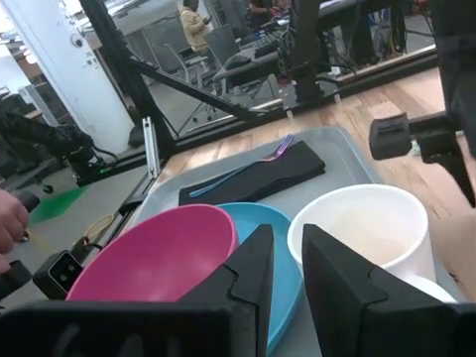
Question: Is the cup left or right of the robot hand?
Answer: right

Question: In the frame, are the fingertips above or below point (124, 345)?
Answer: above

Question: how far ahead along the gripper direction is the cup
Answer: about 11.8cm

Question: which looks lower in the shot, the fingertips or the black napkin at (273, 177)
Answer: the fingertips

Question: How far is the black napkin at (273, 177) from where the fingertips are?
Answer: about 37.5cm

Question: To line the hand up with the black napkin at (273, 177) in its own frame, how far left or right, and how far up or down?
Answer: right by 1.5cm, down by 11.0cm

